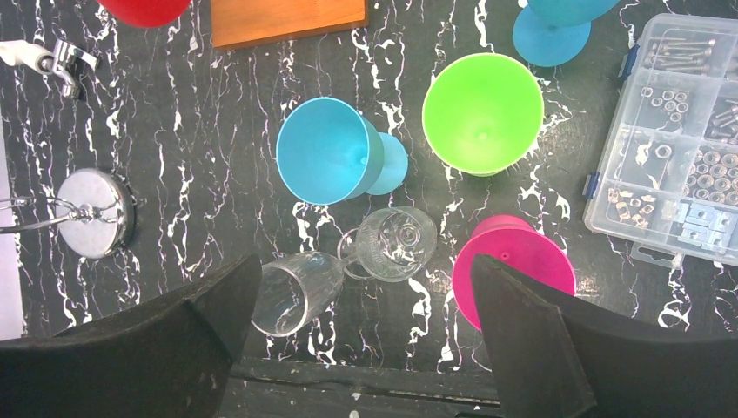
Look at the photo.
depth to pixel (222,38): 49.3 centimeters
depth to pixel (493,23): 41.1 centimeters
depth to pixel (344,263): 40.7 centimeters
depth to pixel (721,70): 33.0 centimeters
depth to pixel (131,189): 57.9 centimeters
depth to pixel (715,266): 36.5 centimeters
